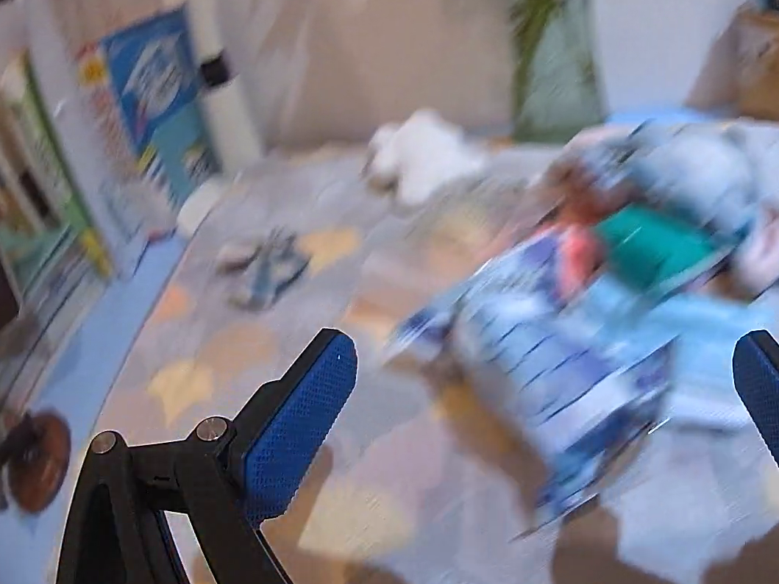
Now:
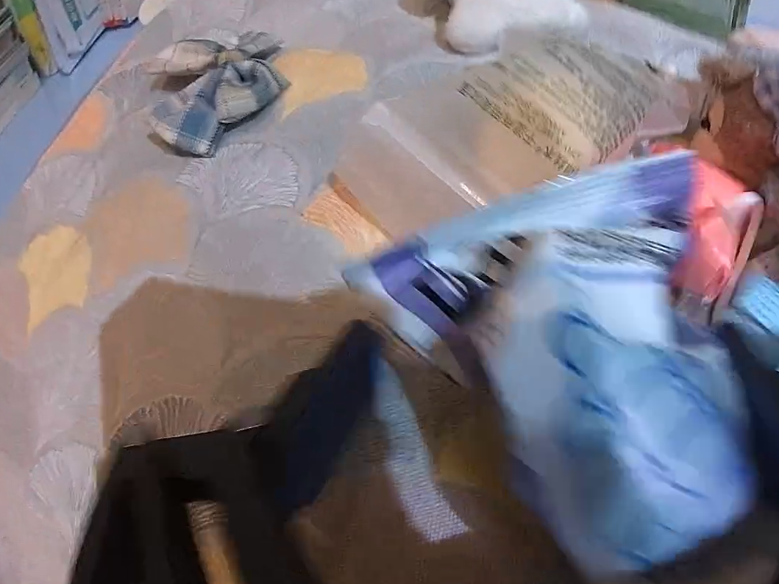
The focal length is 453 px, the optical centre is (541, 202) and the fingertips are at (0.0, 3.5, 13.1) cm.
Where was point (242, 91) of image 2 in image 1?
[284, 264]
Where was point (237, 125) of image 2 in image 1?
[286, 285]
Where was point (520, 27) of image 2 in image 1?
[444, 184]
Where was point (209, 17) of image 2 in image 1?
[240, 222]
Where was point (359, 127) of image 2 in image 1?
[363, 270]
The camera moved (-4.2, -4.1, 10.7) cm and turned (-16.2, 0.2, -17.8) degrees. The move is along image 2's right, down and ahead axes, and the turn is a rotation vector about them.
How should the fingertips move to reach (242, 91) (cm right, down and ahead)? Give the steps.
Match in image 1: (284, 264)
Lens distortion: too large to triangulate
Estimated depth ≈ 15.3 cm
Right of the camera ≈ -12.3 cm
Down from the camera ≈ -4.6 cm
Offset = (right, down, depth) - fingertips = (-12.3, -4.6, 15.3) - (0.0, 3.5, 13.1) = (-12.3, -8.1, 2.2) cm
Between the fingers? no
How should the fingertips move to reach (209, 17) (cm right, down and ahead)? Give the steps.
Match in image 1: (240, 222)
Lens distortion: too large to triangulate
Estimated depth ≈ 18.3 cm
Right of the camera ≈ -18.2 cm
Down from the camera ≈ -10.2 cm
Offset = (right, down, depth) - fingertips = (-18.2, -10.2, 18.3) - (0.0, 3.5, 13.1) = (-18.2, -13.7, 5.2) cm
Between the fingers? no
